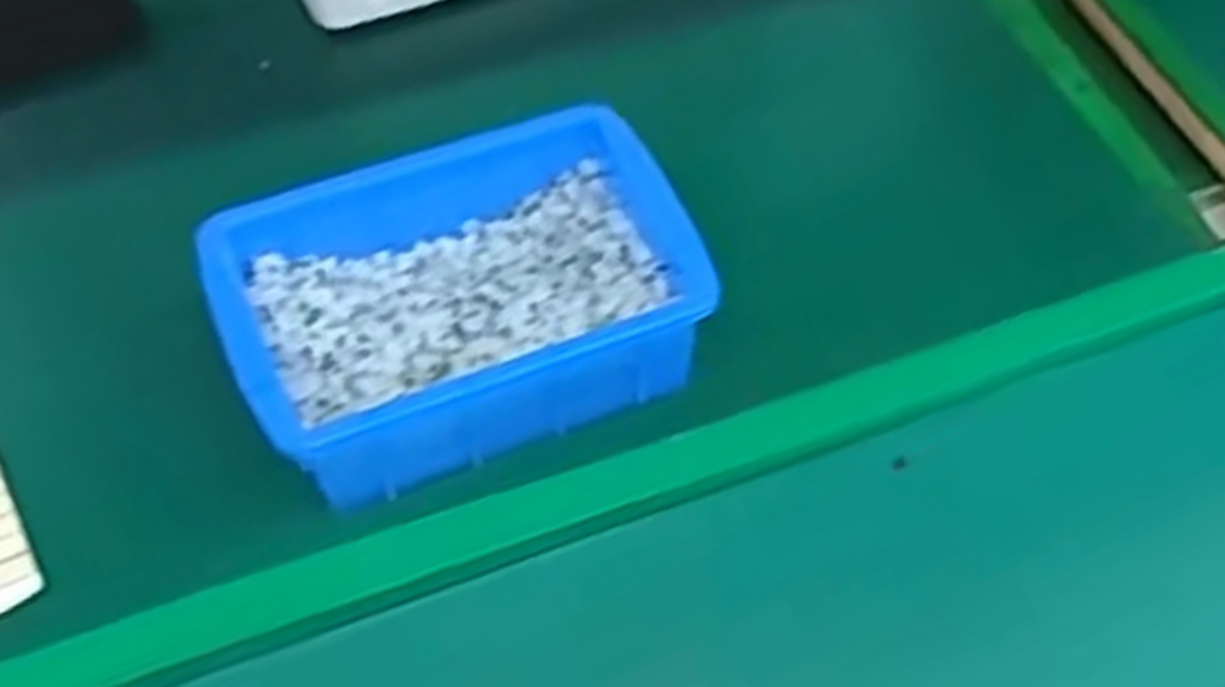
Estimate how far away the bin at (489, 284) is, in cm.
45.5
